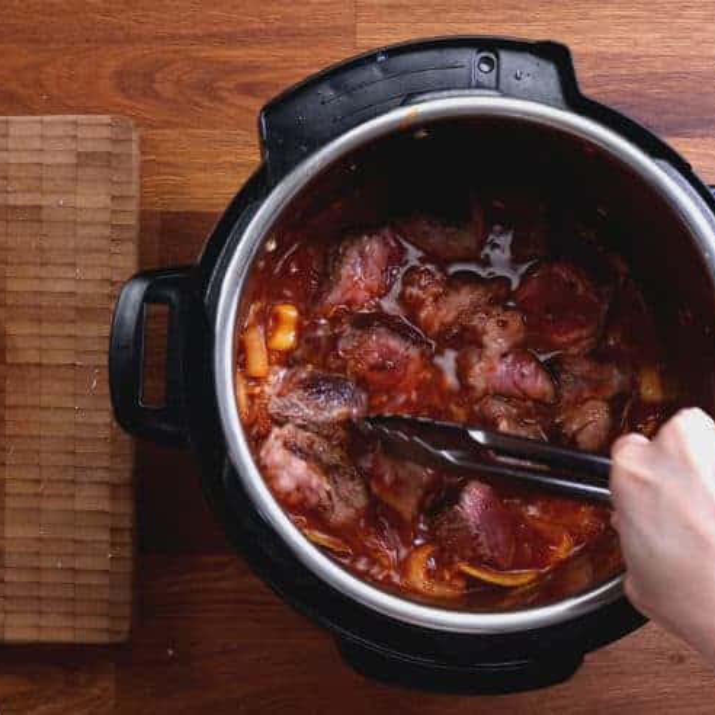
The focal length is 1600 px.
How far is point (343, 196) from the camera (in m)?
0.765
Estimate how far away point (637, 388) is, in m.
0.770
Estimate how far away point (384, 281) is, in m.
0.776
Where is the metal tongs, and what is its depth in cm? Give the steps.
Pixel: (496, 455)
Edges: (362, 423), (609, 481)
Size in pixels = √((609 - 362)² + (481 - 423)²) = 254 px
True size ≈ 11.2 cm
Distance from the camera = focal length × true size / size in pixels = 1600 × 11.2 / 254 = 70.6 cm
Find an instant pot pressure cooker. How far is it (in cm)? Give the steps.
Pixel: (411, 148)
Edges: (243, 555), (638, 125)
Size in pixels = √((638 - 243)² + (555 - 125)²) = 584 px
True size ≈ 26.1 cm
Distance from the camera = focal length × true size / size in pixels = 1600 × 26.1 / 584 = 71.5 cm
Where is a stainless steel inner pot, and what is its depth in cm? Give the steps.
Pixel: (676, 256)
Edges: (257, 505), (676, 173)
Size in pixels = √((676 - 257)² + (505 - 173)²) = 535 px
True size ≈ 23.3 cm
Distance from the camera = focal length × true size / size in pixels = 1600 × 23.3 / 535 = 69.7 cm
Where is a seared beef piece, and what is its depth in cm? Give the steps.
Pixel: (461, 307)
Edges: (401, 287), (522, 329)
Size in pixels = √((522 - 401)² + (329 - 287)²) = 128 px
True size ≈ 6.2 cm
Distance from the camera = focal length × true size / size in pixels = 1600 × 6.2 / 128 = 77.5 cm
